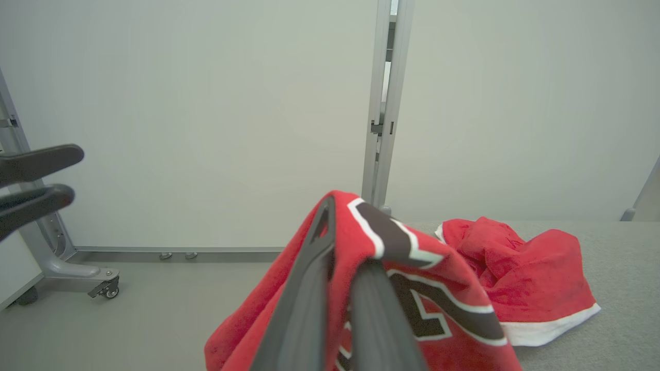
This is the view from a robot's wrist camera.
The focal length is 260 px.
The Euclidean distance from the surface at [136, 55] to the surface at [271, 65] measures 0.315 m.
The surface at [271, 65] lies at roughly 0.602 m from the camera.
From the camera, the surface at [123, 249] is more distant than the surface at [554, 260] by 0.534 m.
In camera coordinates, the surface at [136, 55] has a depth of 0.571 m.
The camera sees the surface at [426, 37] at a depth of 0.590 m.
